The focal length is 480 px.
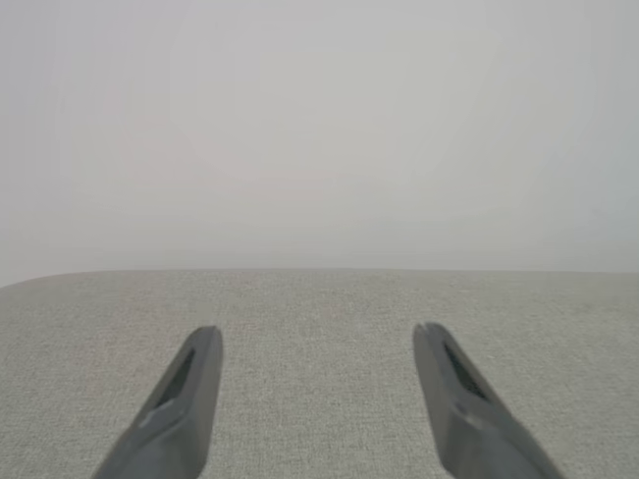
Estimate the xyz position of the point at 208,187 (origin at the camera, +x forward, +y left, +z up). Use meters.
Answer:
(0.607, 0.141, 0.065)

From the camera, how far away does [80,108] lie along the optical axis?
0.55 metres

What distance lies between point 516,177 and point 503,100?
0.349 ft

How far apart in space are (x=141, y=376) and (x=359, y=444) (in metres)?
0.15

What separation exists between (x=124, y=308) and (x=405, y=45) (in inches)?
16.05

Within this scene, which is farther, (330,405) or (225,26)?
(225,26)

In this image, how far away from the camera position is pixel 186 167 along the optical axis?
0.59 meters

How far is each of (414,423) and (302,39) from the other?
425 mm

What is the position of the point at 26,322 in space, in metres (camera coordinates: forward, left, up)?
(0.372, 0.232, -0.065)

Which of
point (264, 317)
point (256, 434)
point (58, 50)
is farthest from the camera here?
point (58, 50)

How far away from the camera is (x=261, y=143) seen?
588mm

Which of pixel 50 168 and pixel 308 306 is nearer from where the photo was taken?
pixel 308 306

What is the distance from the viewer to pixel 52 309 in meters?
0.39

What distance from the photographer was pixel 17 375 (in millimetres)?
314

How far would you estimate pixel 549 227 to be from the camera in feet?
2.23

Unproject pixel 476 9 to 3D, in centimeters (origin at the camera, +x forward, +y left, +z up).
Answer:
(53.9, -17.2, 25.4)

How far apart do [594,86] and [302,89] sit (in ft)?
1.18

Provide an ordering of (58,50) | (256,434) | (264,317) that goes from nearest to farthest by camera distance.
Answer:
(256,434), (264,317), (58,50)

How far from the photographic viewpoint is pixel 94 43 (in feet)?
1.71

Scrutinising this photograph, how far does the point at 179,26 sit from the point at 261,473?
46.1 centimetres

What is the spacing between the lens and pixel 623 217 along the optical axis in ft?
2.25

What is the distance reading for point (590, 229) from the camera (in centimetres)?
68.8

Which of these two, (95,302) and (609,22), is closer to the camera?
(95,302)
